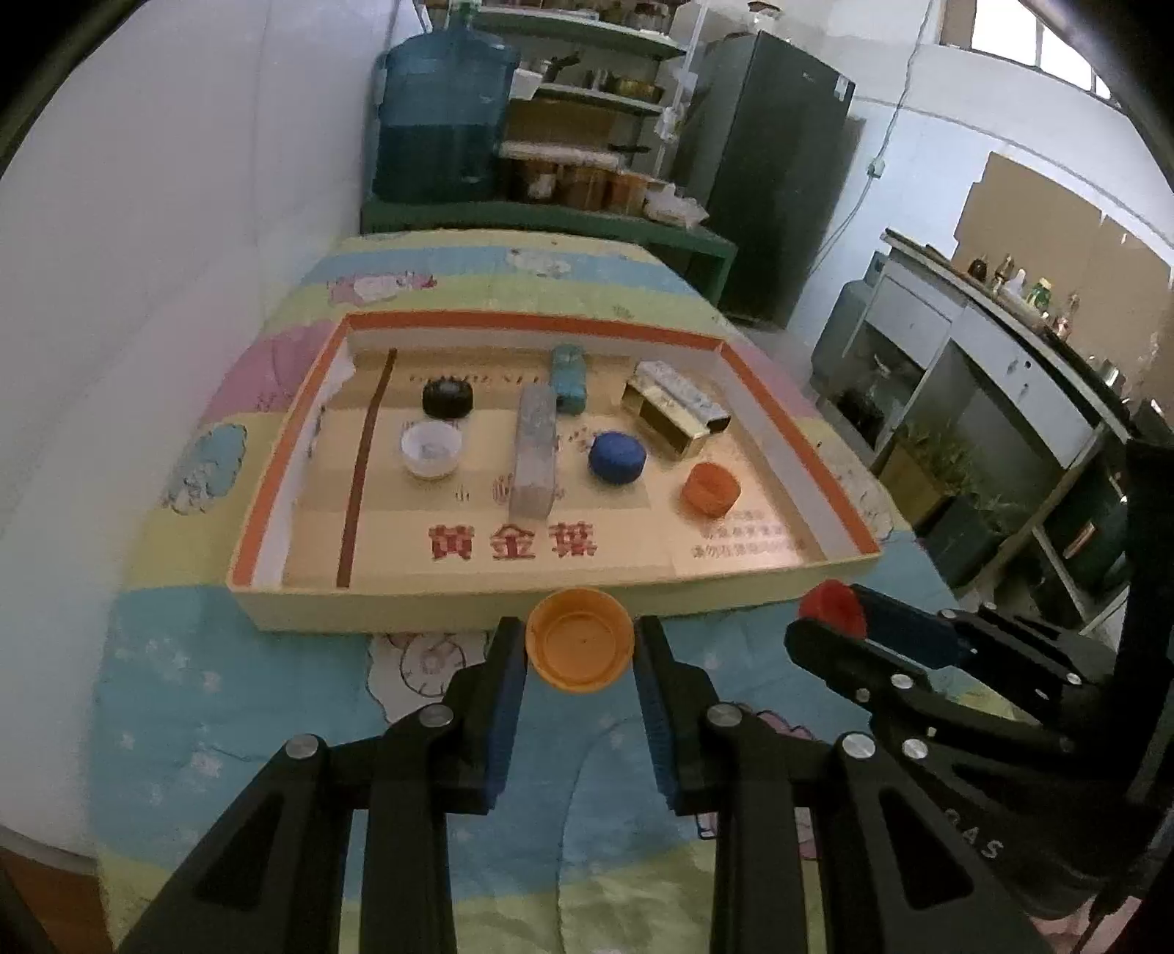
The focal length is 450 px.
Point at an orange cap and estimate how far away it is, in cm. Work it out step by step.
Location: (580, 637)
Endpoints: (579, 588), (579, 692)
Size in pixels = 692 - 588 = 104 px
True size: about 3.0 cm
Depth = focal length * true size / size in pixels = 450 * 3.0 / 104 = 13.0 cm
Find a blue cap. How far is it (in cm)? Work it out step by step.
Location: (617, 455)
Endpoints: (591, 449), (643, 467)
Size in pixels = sqrt((643 - 591)^2 + (467 - 449)^2) = 55 px
True size: about 2.9 cm
Depth = focal length * true size / size in pixels = 450 * 2.9 / 55 = 23.7 cm
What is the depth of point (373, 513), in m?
0.195
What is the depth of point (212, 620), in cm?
14.0
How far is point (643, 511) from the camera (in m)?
0.231
